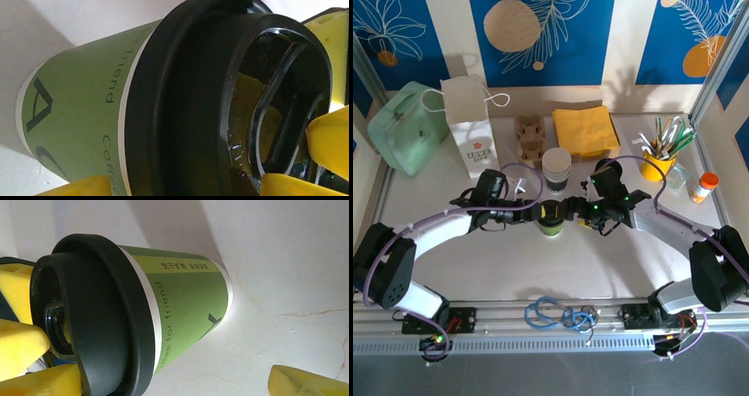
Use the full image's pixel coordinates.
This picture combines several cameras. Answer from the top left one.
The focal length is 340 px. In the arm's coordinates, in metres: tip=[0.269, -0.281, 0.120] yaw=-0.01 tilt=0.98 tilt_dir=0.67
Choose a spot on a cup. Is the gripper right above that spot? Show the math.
Cup: pixel (92, 119)
Spot straight below the gripper: (183, 192)
Error right in the image ~ -0.014 m
Error up in the image ~ 0.020 m
Image right, in the arm's axes = (cos(yaw), sin(yaw)) = (cos(-0.01), sin(-0.01)) = (1.000, -0.010)
Image up, in the arm's axes = (-sin(yaw), cos(yaw)) = (0.010, 1.000)
Move = error right * image right + error up * image up = -0.014 * (1.000, -0.010) + 0.020 * (0.010, 1.000) = (-0.014, 0.020) m
Target = tip + move = (0.269, -0.281) + (-0.014, 0.020) = (0.255, -0.261) m
Distance to move = sqrt((-0.014)**2 + 0.020**2) = 0.024 m
Lined up (within 0.02 m)? 0.024 >= 0.02, so no
